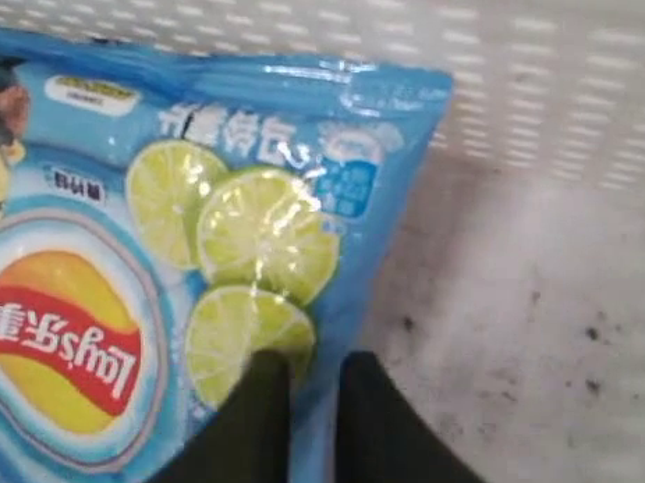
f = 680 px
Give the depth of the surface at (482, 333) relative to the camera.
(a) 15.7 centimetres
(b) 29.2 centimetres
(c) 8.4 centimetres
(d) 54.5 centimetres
(a)
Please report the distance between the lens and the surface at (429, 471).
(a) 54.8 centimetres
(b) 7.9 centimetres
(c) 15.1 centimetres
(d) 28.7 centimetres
(b)
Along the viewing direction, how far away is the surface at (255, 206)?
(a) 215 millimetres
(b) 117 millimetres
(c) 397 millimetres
(b)
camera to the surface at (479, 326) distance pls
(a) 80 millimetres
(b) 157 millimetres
(b)
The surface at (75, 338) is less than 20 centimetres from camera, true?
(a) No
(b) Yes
(b)
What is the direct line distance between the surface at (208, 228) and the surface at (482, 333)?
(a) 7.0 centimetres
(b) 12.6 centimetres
(a)
